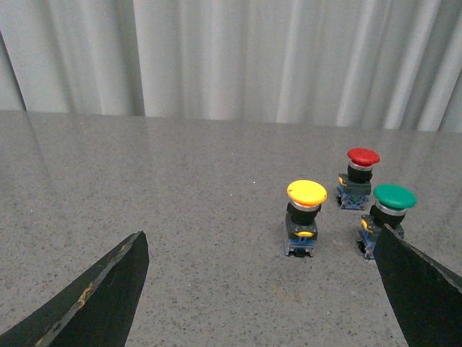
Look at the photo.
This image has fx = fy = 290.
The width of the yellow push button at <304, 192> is 0.038 m.
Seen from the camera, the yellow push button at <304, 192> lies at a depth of 0.280 m.
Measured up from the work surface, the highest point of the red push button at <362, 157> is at 0.076 m.
